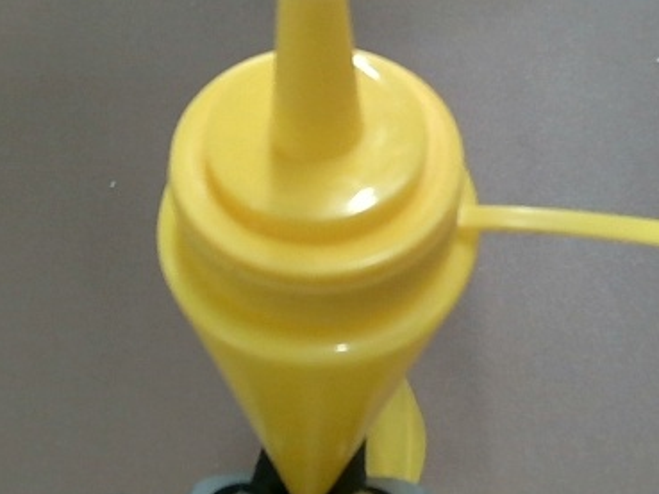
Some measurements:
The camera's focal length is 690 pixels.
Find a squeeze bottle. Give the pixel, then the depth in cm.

(311, 288), 9.2 cm

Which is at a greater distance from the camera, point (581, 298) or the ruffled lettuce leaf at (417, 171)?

This image doesn't seem to have a ruffled lettuce leaf in it.

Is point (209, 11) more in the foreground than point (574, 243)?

no

